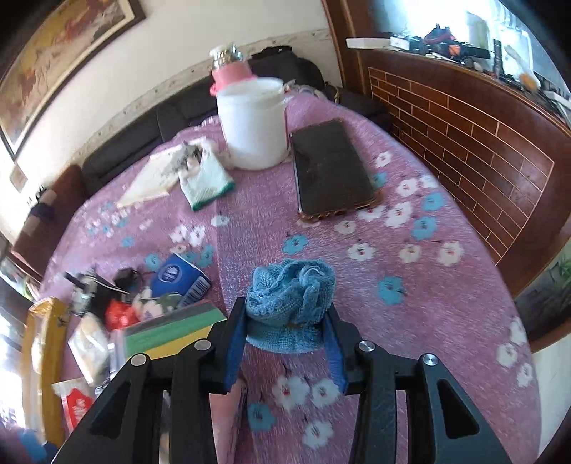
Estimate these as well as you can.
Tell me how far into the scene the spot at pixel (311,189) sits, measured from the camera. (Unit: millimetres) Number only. 213
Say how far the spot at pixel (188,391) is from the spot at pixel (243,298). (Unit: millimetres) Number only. 67
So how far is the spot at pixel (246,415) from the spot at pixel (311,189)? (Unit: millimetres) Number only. 205
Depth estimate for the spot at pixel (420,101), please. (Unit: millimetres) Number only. 562
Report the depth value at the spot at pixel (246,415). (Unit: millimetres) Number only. 116
